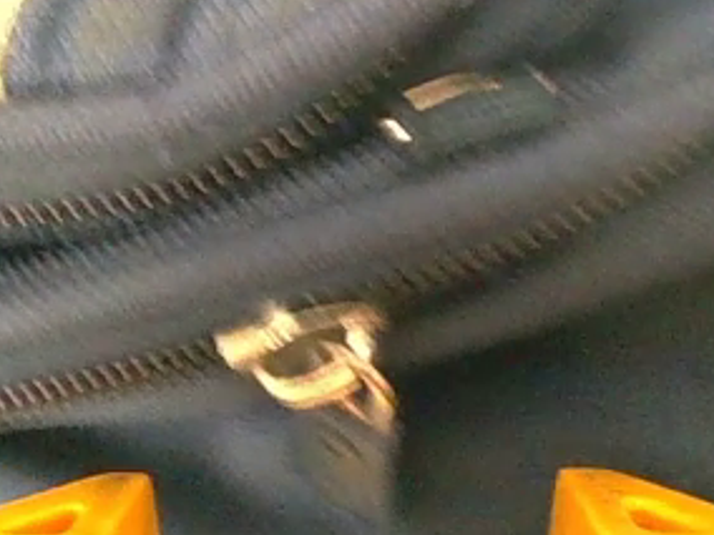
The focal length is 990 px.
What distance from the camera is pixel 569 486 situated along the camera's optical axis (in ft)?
0.297

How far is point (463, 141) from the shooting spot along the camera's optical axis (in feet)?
0.299

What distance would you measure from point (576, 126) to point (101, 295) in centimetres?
4.7

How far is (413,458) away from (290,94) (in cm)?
5.2

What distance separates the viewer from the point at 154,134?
0.084 m

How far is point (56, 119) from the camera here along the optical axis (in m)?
0.084

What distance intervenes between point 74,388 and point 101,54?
32 millimetres

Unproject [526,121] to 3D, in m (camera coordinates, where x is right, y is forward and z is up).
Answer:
(0.016, 0.093, 0.014)

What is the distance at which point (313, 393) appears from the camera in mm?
99

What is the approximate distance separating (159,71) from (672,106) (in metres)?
0.049

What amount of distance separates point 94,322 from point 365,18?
0.120ft

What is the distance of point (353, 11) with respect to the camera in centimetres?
8.4

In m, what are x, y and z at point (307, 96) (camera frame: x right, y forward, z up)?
(-0.004, 0.085, 0.015)

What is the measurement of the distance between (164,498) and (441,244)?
0.154ft

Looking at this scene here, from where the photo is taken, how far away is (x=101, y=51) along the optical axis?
0.279ft

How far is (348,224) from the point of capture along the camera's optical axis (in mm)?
91

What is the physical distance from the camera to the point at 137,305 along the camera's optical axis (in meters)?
0.090

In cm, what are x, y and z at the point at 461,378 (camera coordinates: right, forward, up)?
(1.2, 11.6, -1.3)
